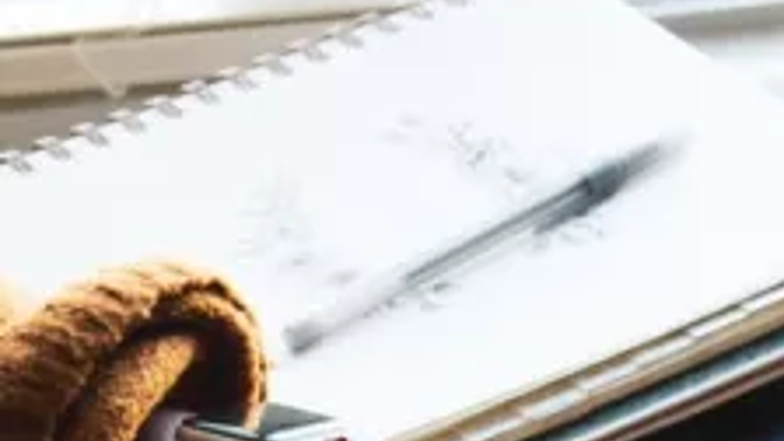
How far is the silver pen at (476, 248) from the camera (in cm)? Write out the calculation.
Edge pixels: (288, 345), (667, 152)
Physical span parallel to the image plane: about 13.4 cm
Span in pixels = sqrt((667 - 288)^2 + (345 - 152)^2) = 425 px
Focal length: about 3850 px
Depth = focal length * physical span / span in pixels = 3850 * 13.4 / 425 = 121.4 cm
